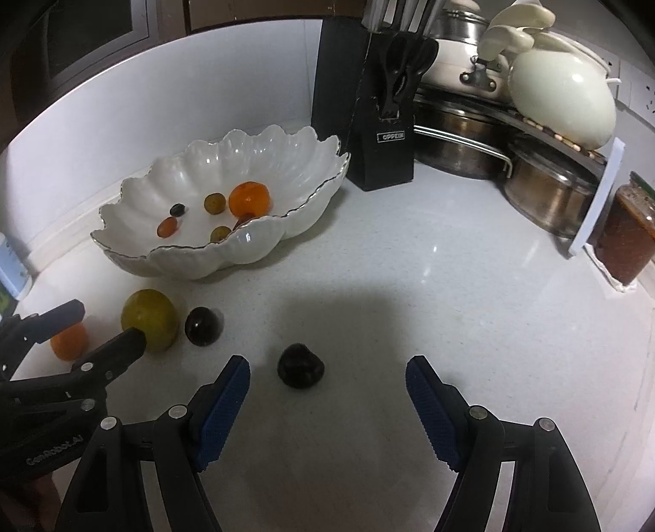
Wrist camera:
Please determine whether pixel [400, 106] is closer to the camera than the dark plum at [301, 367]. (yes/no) No
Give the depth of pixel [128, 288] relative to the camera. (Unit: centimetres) I'd estimate 22.1 cm.
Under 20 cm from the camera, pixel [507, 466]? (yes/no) Yes
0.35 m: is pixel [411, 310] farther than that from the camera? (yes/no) No
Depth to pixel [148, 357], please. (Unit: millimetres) Looks like 166 mm.
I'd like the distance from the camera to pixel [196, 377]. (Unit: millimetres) 156 mm, roughly.
